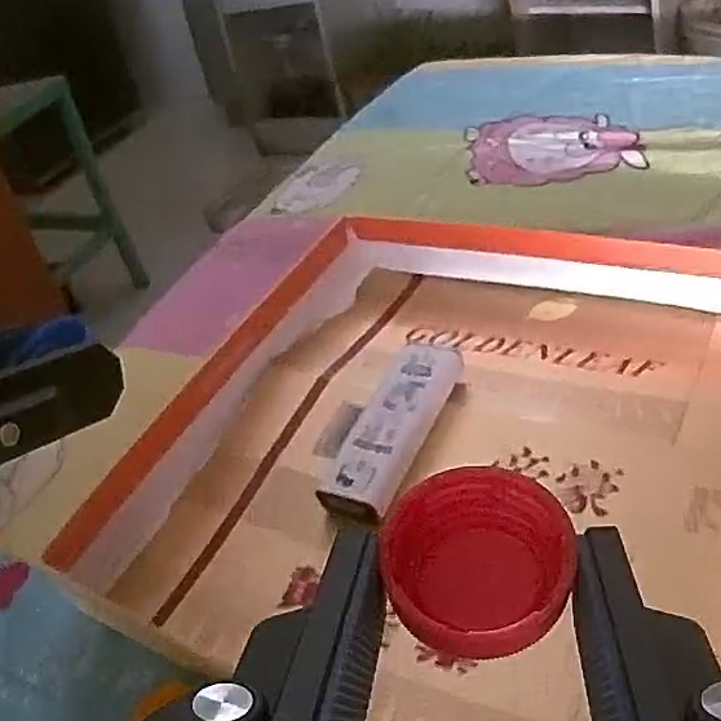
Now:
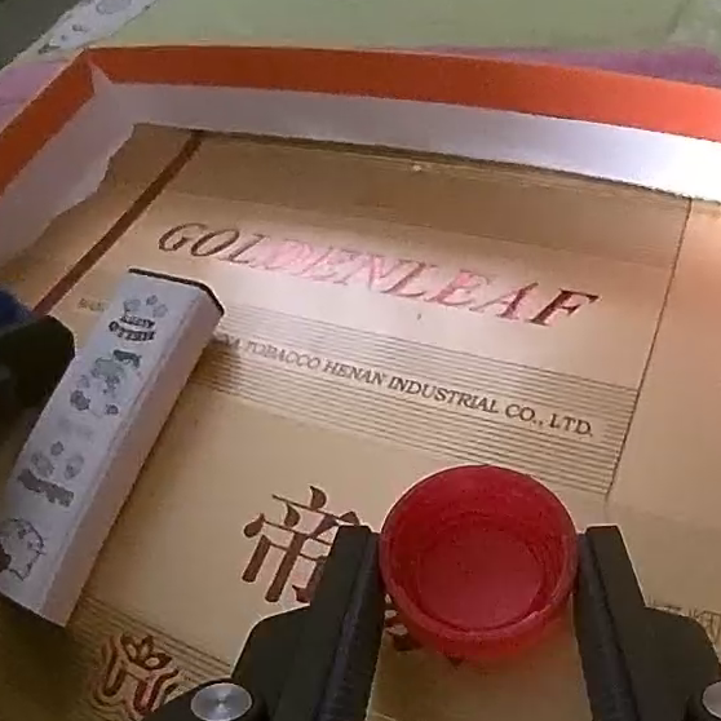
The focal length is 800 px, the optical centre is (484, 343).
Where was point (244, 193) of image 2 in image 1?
[456, 310]
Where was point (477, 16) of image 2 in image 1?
[585, 207]
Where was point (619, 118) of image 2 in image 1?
[673, 269]
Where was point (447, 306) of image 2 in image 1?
[584, 368]
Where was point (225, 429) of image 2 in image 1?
[467, 426]
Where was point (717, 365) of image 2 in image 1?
out of view
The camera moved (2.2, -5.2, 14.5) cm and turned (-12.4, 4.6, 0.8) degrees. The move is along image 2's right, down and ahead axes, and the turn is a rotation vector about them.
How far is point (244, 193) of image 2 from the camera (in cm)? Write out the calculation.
Match in image 1: (456, 310)
Lens distortion: too large to triangulate
Depth by eye ~ 20.8 cm
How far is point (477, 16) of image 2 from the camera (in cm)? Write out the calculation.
Match in image 1: (585, 207)
Lens distortion: too large to triangulate
Depth by eye ~ 26.1 cm
